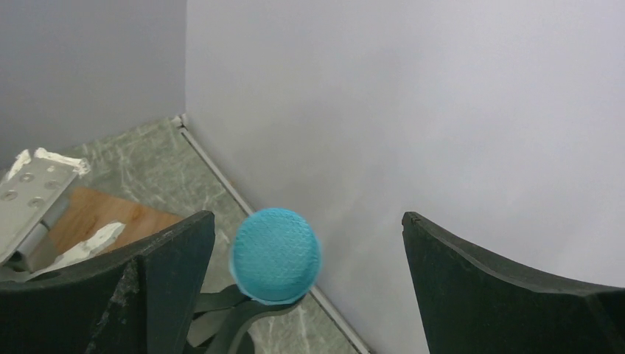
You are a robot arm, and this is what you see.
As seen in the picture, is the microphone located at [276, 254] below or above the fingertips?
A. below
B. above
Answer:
A
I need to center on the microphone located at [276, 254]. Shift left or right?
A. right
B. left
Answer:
B
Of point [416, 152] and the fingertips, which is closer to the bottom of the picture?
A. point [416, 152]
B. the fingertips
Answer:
B
